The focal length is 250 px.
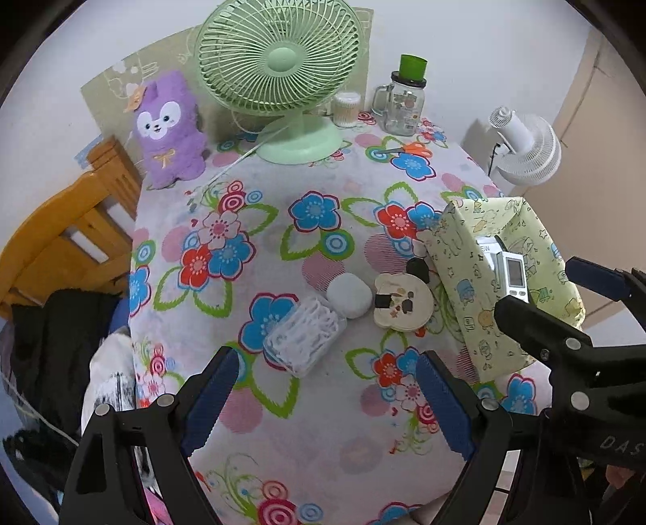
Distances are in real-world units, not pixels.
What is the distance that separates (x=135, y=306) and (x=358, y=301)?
0.325 meters

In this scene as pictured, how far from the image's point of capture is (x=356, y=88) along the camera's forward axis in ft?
1.472

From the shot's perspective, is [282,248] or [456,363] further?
[282,248]

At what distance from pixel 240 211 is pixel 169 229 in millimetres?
130

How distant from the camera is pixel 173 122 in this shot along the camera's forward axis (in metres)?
0.300

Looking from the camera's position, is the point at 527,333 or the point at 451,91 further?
the point at 451,91

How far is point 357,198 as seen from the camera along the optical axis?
1.211ft

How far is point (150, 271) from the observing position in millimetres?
317

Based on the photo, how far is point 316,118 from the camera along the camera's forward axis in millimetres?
447

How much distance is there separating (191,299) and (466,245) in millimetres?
342

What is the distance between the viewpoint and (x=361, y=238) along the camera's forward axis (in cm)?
33.9

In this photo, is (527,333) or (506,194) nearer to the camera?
(527,333)

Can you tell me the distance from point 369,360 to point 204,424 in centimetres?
22.1

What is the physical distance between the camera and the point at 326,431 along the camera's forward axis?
0.235 metres

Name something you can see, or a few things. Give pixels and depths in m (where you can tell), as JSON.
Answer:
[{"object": "white rounded case", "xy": [349, 295], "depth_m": 0.284}, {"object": "green desk fan", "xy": [283, 77], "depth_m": 0.223}, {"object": "screen", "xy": [515, 275], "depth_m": 0.256}, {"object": "purple plush", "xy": [170, 129], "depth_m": 0.304}, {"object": "white fan", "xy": [529, 150]}, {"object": "pale green patterned box", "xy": [464, 283], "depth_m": 0.249}]

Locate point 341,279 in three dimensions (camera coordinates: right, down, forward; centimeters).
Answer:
(1.9, -0.3, 29.3)

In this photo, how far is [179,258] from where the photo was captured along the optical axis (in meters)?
0.326

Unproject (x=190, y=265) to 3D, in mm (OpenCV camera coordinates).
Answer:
(-195, -23, 320)
